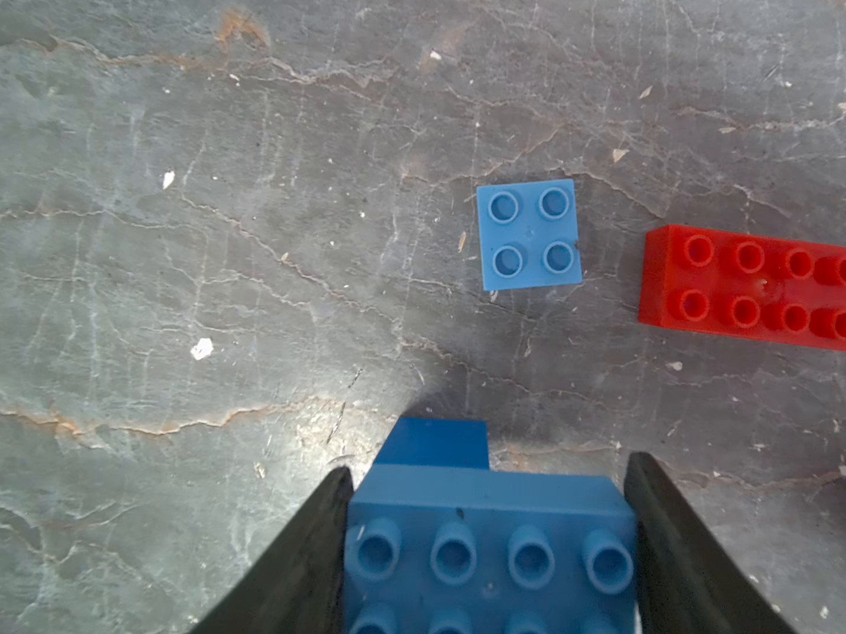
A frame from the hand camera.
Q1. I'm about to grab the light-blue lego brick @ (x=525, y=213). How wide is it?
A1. 3.1 cm

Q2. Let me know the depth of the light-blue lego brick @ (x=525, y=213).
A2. 12.7 cm

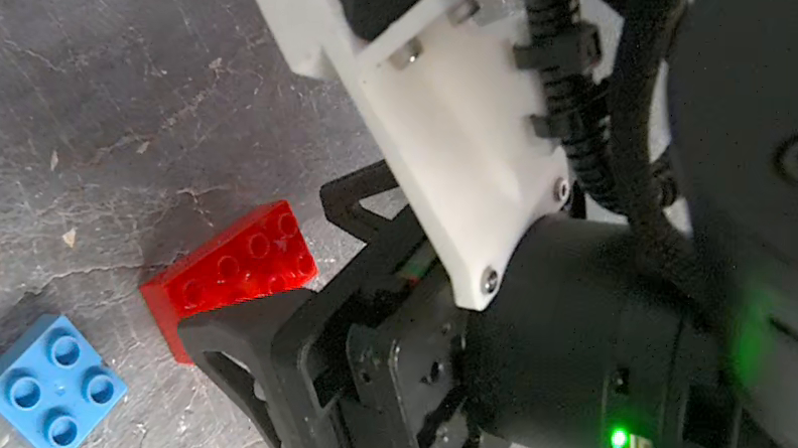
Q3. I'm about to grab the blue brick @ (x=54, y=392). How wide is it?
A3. 3.4 cm

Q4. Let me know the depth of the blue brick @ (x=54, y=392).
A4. 20.3 cm

